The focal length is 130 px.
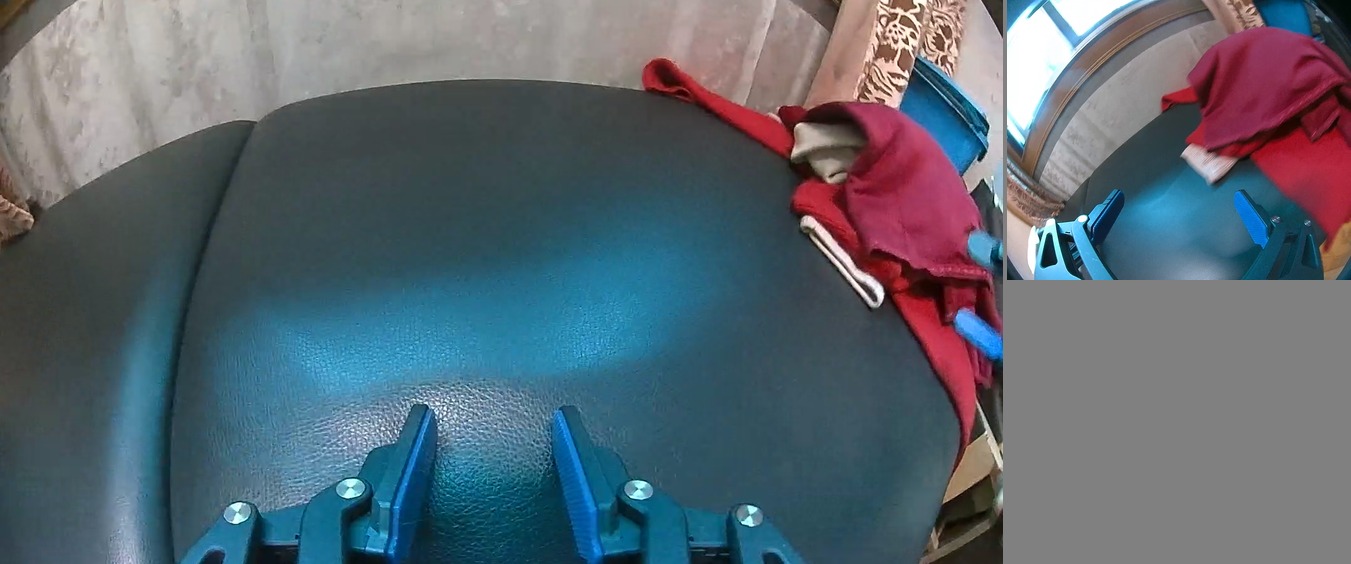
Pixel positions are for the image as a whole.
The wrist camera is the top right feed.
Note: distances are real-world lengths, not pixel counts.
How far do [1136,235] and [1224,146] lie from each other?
23.1 centimetres

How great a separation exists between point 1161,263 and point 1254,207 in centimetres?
17.7

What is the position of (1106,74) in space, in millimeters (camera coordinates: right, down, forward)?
(-286, -293, 401)

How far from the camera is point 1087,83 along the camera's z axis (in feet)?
1.262

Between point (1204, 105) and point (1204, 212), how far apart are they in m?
0.182

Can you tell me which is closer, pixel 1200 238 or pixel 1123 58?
pixel 1200 238

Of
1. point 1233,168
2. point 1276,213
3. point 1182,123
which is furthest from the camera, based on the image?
point 1182,123

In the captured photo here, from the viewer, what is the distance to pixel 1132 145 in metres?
0.460

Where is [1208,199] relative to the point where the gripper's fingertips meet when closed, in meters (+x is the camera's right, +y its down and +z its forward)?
(0.043, 0.039, 0.060)

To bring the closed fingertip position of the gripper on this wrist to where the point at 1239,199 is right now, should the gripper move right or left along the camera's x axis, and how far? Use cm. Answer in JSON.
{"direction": "right", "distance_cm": 5.0}

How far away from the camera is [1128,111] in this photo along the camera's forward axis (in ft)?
1.663

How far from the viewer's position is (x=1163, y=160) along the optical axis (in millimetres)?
307

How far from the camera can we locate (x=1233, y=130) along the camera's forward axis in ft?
0.633

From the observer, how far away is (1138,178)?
315mm

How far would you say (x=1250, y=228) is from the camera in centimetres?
7.2

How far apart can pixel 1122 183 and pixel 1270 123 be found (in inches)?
14.56

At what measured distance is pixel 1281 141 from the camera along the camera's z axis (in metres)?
0.171

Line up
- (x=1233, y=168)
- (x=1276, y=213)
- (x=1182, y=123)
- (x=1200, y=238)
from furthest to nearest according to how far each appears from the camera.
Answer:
(x=1182, y=123) → (x=1233, y=168) → (x=1200, y=238) → (x=1276, y=213)

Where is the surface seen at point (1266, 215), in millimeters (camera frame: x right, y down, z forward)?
(56, 42, 65)

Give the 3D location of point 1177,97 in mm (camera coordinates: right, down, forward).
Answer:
(-10, -192, 460)

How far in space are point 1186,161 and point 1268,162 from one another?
0.154 m

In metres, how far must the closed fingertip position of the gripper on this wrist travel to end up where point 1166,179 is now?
0.139

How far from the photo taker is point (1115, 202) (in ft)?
0.299

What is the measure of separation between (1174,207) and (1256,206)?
0.160 metres

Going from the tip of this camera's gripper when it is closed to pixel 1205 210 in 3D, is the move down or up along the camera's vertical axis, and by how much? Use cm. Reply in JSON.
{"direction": "down", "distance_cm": 5.3}

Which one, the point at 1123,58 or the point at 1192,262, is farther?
the point at 1123,58
